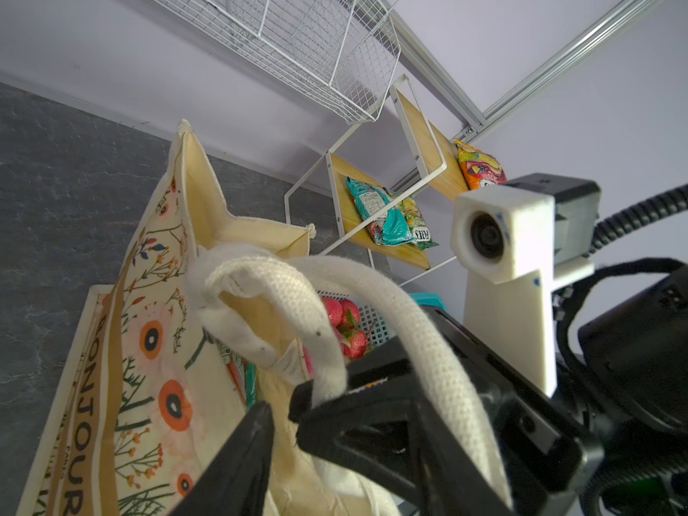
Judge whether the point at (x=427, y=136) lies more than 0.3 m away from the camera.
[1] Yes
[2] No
[1]
